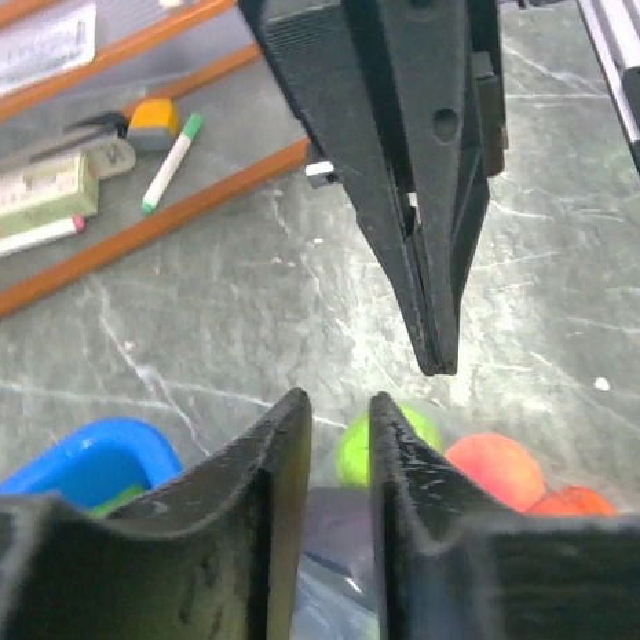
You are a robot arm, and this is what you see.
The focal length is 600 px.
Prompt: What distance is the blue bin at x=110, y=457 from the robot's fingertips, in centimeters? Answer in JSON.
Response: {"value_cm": 24.2}

